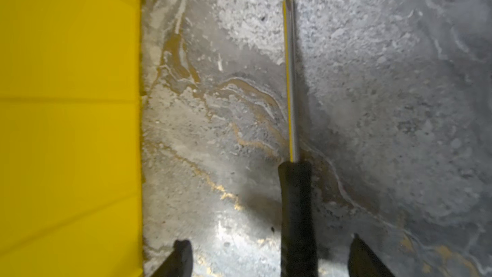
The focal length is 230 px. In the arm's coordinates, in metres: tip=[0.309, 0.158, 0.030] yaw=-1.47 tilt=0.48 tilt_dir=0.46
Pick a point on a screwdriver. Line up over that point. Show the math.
Screwdriver: pixel (295, 193)
Going straight down, the gripper lands at: (281, 248)
Gap right in the picture ≈ 0.005 m
Gap up in the picture ≈ 0.024 m
Picture right, in the arm's axes = (cos(yaw), sin(yaw)) = (cos(-1.47), sin(-1.47)) = (0.101, -0.995)
Picture up, in the arm's axes = (-sin(yaw), cos(yaw)) = (0.995, 0.101)
Move = gap right × picture right + gap up × picture up = 0.005 × (0.101, -0.995) + 0.024 × (0.995, 0.101) = (0.024, -0.003) m
Goal = tip + move = (0.309, 0.158) + (0.024, -0.003) = (0.333, 0.155) m
Distance to move = √(0.024² + (-0.003)²) = 0.024 m
Already lined up (within 0.02 m)? 0.024 ≥ 0.02, so no
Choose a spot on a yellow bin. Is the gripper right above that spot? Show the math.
Yellow bin: pixel (43, 101)
Going straight down, the gripper lands at: (281, 248)
Gap right in the picture ≈ -0.081 m
Gap up in the picture ≈ 0.059 m
Picture right, in the arm's axes = (cos(yaw), sin(yaw)) = (cos(-1.47), sin(-1.47)) = (0.101, -0.995)
Picture up, in the arm's axes = (-sin(yaw), cos(yaw)) = (0.995, 0.101)
Move = gap right × picture right + gap up × picture up = -0.081 × (0.101, -0.995) + 0.059 × (0.995, 0.101) = (0.051, 0.087) m
Goal = tip + move = (0.309, 0.158) + (0.051, 0.087) = (0.360, 0.245) m
Distance to move = √(0.051² + 0.087²) = 0.101 m
Lined up (within 0.02 m)? 0.101 ≥ 0.02, so no
